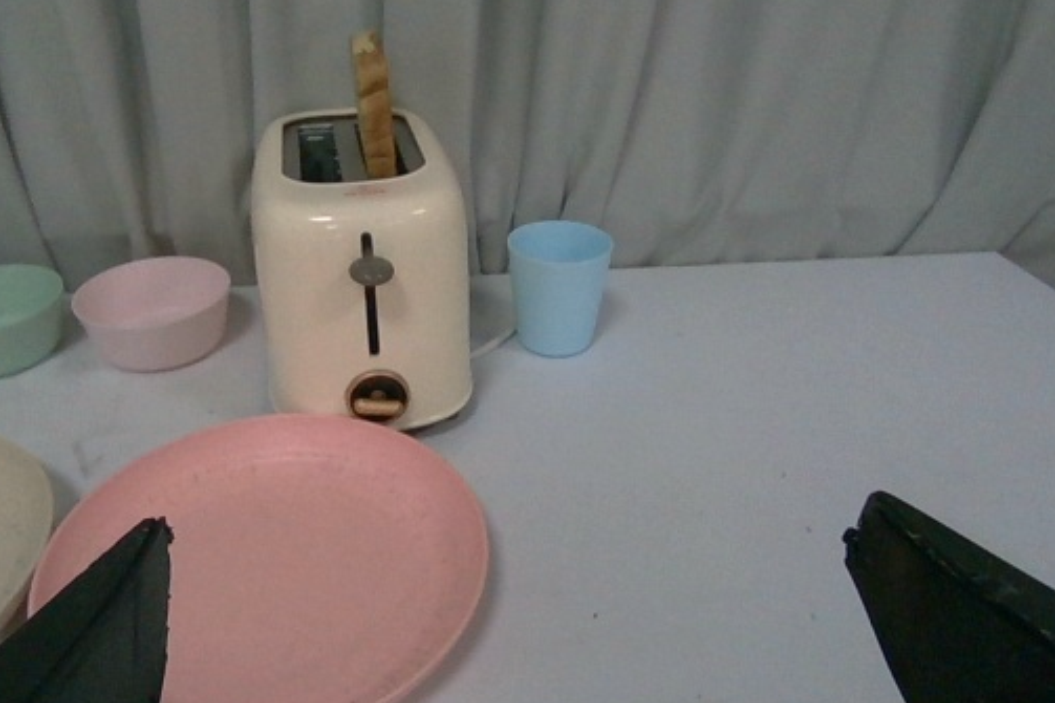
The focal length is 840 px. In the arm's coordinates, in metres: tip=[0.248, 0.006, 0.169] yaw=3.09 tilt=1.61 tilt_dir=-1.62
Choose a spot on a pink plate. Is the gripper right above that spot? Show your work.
Pink plate: pixel (332, 540)
Where the gripper would land: below the picture
Gap right in the picture ≈ -0.061 m
Gap up in the picture ≈ 0.284 m
Picture right, in the arm's axes = (cos(yaw), sin(yaw)) = (cos(3.09), sin(3.09)) = (-0.999, 0.052)
Picture up, in the arm's axes = (-sin(yaw), cos(yaw)) = (-0.052, -0.999)
Move = gap right × picture right + gap up × picture up = -0.061 × (-0.999, 0.052) + 0.284 × (-0.052, -0.999) = (0.046, -0.287) m
Target = tip + move = (0.248, 0.006) + (0.046, -0.287) = (0.294, -0.281) m
Length of the move = √(0.046² + (-0.287)²) = 0.291 m
Lined up (within 0.02 m)? 0.291 ≥ 0.02, so no
